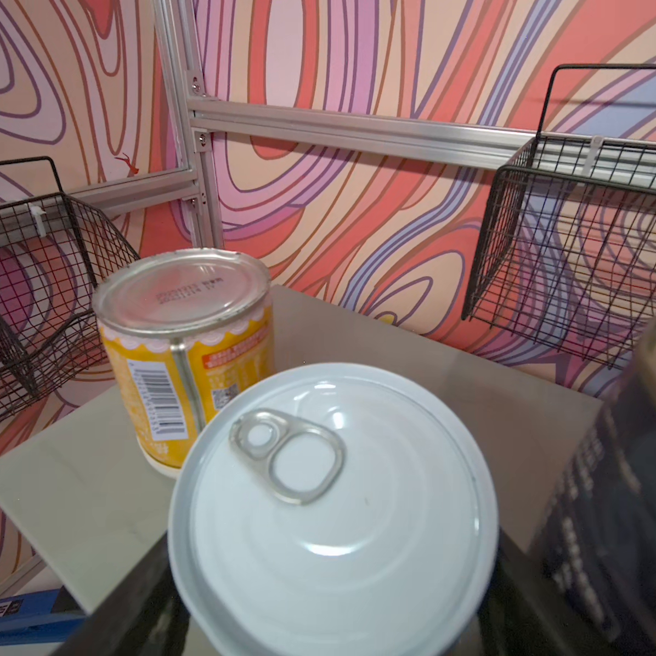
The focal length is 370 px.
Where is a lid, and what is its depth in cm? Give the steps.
Pixel: (335, 510)
Edge pixels: (170, 511), (496, 509)
Size in pixels = √((496 − 170)² + (511 − 509)²) = 326 px
True size ≈ 7.4 cm
Distance from the camera = focal length × true size ÷ size in pixels = 370 × 7.4 ÷ 326 = 8.4 cm
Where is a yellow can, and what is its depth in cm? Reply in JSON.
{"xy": [181, 309], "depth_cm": 13.2}
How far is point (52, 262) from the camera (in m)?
0.418
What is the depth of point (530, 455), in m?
0.176
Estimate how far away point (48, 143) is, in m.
0.399
